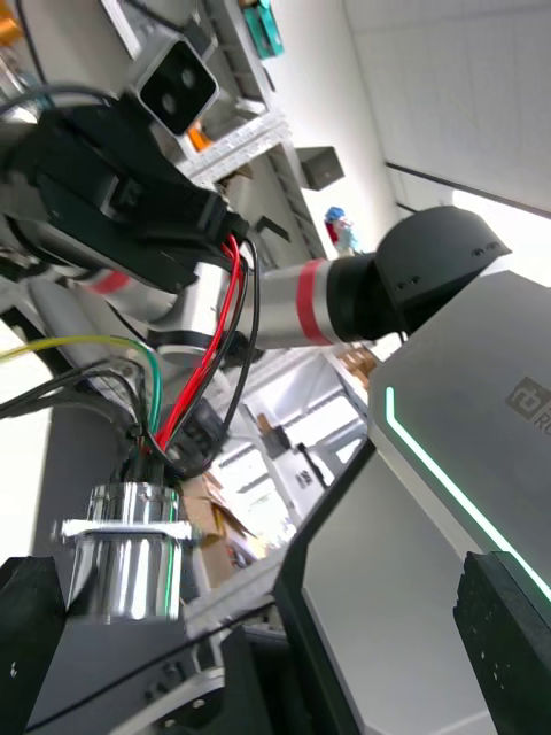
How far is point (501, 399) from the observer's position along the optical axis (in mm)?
226

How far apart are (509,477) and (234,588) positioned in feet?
9.281

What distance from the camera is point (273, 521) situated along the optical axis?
136.75 inches

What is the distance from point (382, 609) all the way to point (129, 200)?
0.248 m

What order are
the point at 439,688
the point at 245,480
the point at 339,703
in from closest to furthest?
the point at 439,688 → the point at 339,703 → the point at 245,480

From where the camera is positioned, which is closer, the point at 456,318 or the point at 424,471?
the point at 424,471

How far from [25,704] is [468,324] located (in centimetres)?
25.5

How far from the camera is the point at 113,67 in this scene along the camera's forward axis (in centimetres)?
267.9

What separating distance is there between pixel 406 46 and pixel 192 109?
333.0 centimetres

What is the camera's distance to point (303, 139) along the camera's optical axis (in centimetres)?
317.2

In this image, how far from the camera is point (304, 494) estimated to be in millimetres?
3380

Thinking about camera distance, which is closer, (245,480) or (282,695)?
(282,695)

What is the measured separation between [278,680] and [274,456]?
3.344 m

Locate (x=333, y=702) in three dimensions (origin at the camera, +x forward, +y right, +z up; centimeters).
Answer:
(22.3, 3.1, -16.9)

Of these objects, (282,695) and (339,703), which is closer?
(339,703)

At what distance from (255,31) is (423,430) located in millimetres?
2952

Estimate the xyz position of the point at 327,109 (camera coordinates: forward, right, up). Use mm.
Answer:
(3159, 396, 1812)

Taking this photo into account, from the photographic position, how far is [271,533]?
343.0 centimetres

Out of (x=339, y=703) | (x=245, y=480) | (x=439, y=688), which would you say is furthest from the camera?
(x=245, y=480)

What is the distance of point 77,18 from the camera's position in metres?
2.525

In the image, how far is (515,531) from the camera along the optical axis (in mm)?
192

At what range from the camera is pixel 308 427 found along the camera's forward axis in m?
3.846

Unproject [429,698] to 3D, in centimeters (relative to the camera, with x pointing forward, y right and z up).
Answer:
(19.4, 6.9, -14.5)
